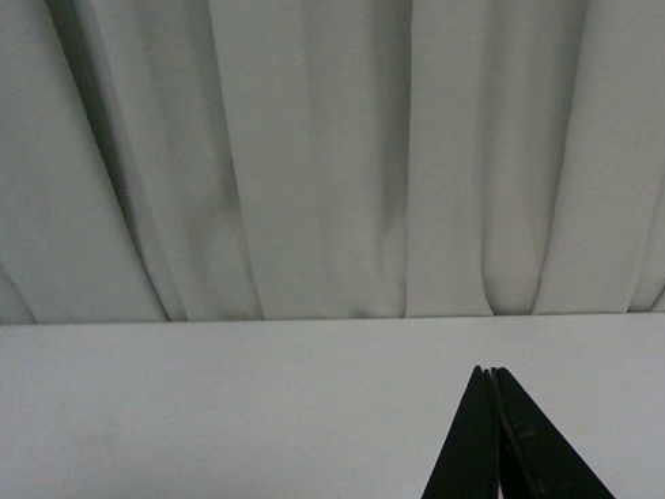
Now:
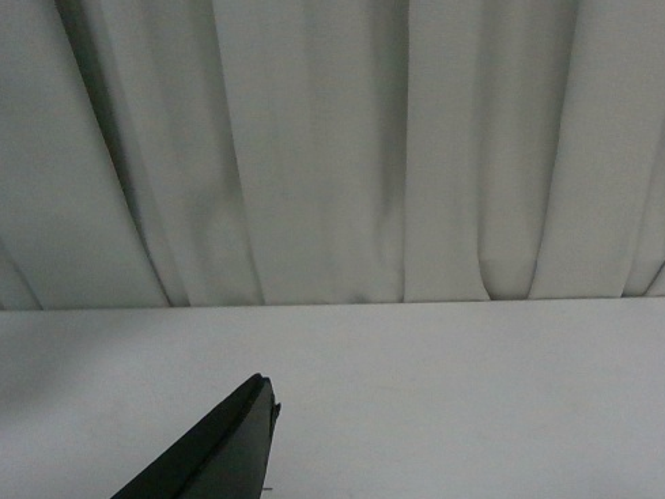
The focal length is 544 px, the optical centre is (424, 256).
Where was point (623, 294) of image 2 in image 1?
[629, 309]
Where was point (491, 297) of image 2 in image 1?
[495, 312]
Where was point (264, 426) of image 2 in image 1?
on the gripper
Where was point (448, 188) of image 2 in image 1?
[450, 202]
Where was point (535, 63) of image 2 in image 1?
[540, 75]
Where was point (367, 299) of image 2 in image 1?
[368, 314]
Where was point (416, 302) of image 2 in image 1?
[418, 317]
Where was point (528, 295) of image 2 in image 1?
[532, 311]
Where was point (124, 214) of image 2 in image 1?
[120, 228]
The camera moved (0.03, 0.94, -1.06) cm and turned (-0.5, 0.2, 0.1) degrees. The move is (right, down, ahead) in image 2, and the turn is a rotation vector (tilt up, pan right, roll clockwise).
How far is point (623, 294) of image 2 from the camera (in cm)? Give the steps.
Same point in image 1: (629, 309)
Lens distortion: small
Corrected for the turn = (629, 309) rotated by (0.5, -0.2, -0.1) degrees = (627, 304)
Disparity in y = 304 − 294 = 10 px
Pixels from centre = 304 − 256 = 48 px
Depth = (focal length × move down − pixels from centre × move ahead) ÷ disparity = (544 × 0.94 − 48 × (-1.06)) ÷ 10 = (511.36 − (-50.88)) ÷ 10 = 562.24 ÷ 10 = 56.2 cm
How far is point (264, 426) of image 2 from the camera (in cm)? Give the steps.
Same point in image 1: it moves with the camera, so can't triangulate
Depth ≈ 9.7 cm
